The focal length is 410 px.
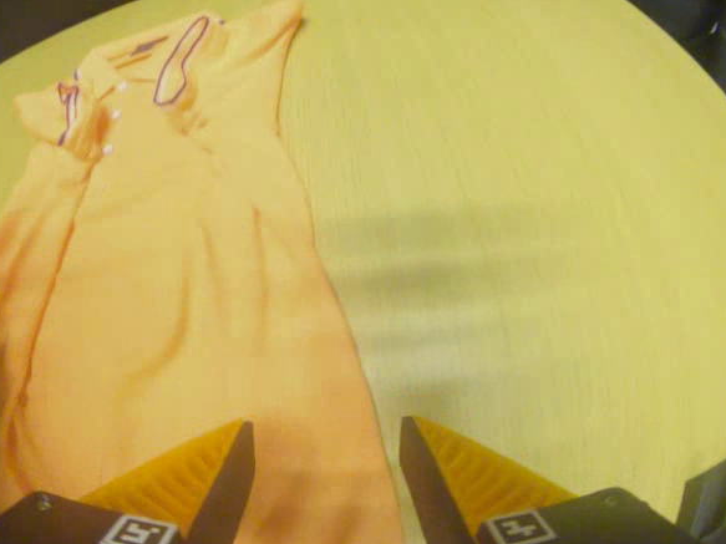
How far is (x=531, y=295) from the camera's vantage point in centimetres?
19.9

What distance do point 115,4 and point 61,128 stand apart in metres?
0.353

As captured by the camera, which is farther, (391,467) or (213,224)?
(213,224)

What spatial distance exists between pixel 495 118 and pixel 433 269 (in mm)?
135

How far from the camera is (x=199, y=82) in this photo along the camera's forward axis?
273 millimetres

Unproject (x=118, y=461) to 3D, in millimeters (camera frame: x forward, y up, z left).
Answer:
(168, -122, 131)

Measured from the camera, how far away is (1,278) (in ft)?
0.682

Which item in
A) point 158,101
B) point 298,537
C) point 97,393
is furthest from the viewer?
point 158,101

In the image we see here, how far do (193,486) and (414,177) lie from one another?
0.686 feet

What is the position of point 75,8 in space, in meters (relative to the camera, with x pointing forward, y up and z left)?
(0.364, 0.471, 0.437)

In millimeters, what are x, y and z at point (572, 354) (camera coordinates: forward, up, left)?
(186, -49, -110)

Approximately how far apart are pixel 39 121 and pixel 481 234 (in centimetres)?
42.8

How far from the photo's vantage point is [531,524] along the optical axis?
2.66 inches

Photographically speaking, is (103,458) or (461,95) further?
(461,95)

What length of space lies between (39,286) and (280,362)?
0.191 m

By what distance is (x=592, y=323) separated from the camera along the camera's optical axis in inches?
7.50

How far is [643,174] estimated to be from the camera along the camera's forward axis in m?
0.222

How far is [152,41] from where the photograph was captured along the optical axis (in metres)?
0.322

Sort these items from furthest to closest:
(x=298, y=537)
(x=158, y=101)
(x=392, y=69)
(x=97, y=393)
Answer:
(x=392, y=69) > (x=158, y=101) > (x=97, y=393) > (x=298, y=537)

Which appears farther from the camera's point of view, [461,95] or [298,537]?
[461,95]

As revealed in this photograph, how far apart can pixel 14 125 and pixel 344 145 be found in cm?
40.8

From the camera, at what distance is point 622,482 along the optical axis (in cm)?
15.5

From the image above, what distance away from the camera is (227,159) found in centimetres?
24.0
